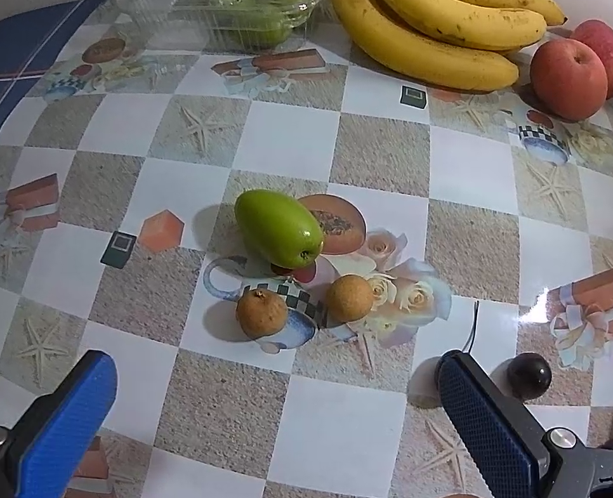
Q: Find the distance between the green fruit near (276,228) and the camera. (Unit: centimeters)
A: approx. 20.7 cm
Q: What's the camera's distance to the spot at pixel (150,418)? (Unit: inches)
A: approx. 7.7 in
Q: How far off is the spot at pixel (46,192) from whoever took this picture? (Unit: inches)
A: approx. 10.0 in
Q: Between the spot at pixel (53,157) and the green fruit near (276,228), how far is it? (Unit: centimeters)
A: approx. 20.9 cm
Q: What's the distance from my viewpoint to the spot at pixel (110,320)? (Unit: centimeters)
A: approx. 21.8 cm
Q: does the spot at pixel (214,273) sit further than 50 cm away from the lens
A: no
